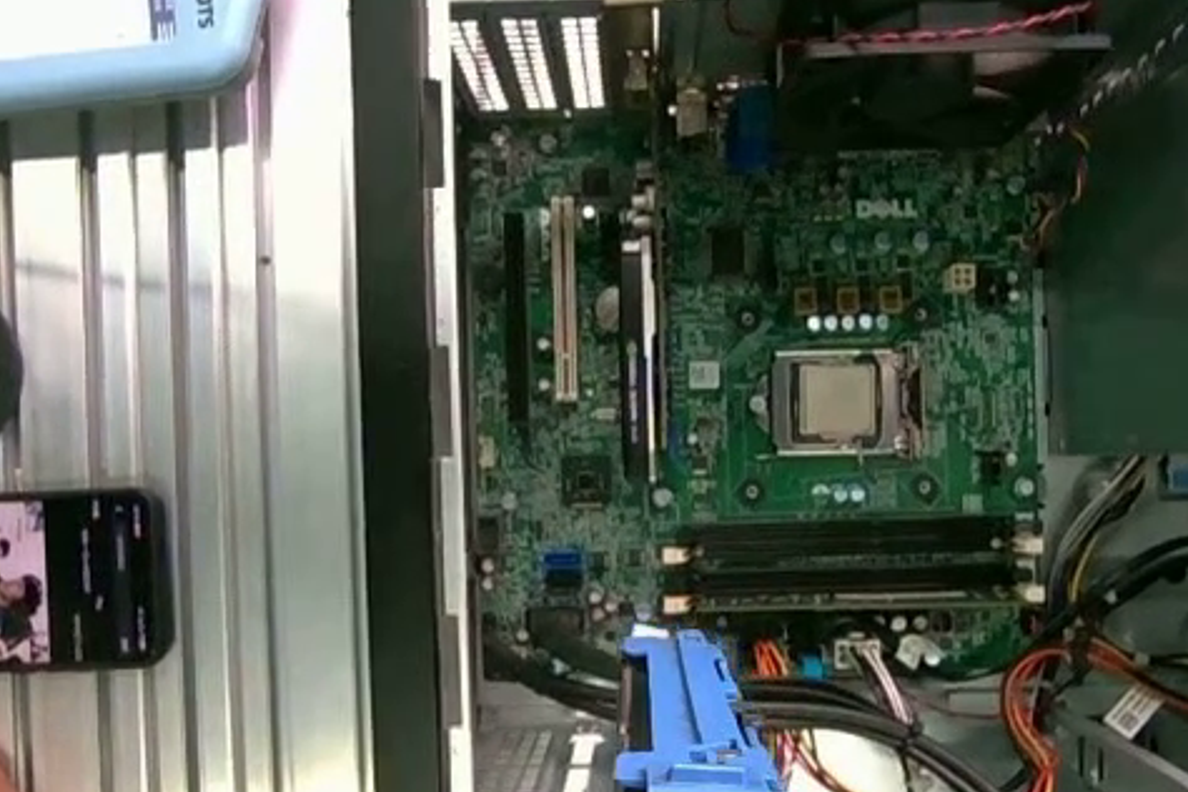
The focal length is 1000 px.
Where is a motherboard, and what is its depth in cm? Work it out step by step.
Position in the image: (755, 382)
Opposite edges: (736, 628), (762, 168)
Span in pixels = √((762 - 736)² + (628 - 168)²) = 461 px
Real span ≈ 19.8 cm
Distance = focal length · real span / span in pixels = 1000 · 19.8 / 461 = 43.0 cm
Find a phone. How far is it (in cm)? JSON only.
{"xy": [3, 582], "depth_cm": 43.5}
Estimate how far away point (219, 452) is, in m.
0.45
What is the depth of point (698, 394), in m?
0.43
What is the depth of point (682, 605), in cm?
41.1
